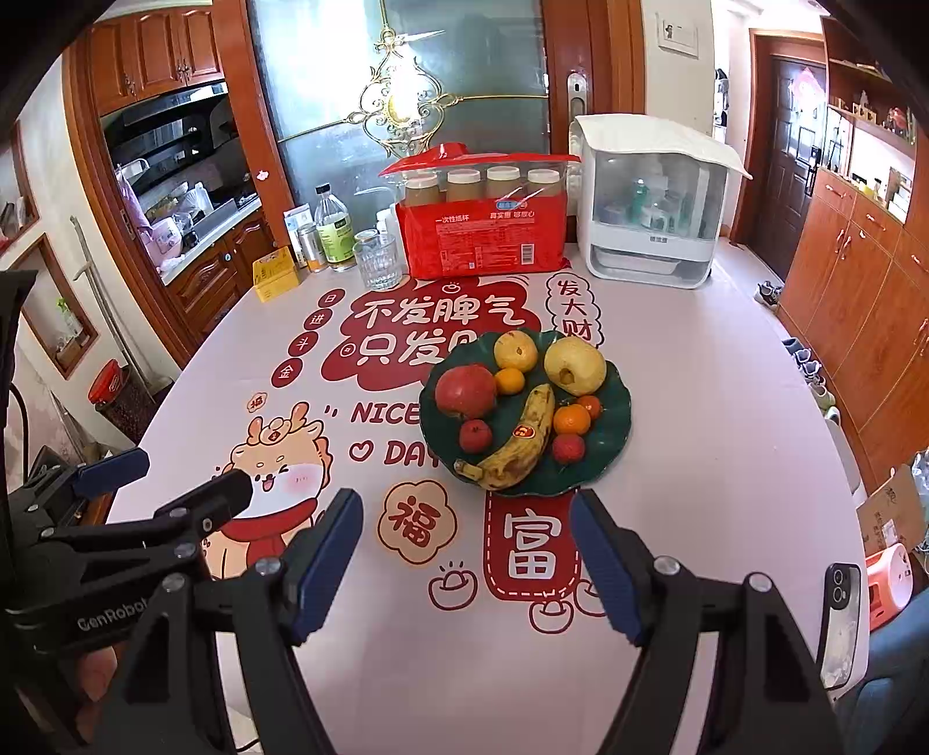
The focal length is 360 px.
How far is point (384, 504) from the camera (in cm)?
35.1
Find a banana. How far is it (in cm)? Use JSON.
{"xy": [514, 460], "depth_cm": 31.7}
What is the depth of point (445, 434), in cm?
38.0
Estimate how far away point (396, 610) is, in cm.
27.8
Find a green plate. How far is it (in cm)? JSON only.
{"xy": [550, 478], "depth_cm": 33.3}
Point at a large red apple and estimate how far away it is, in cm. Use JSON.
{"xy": [465, 391], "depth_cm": 36.8}
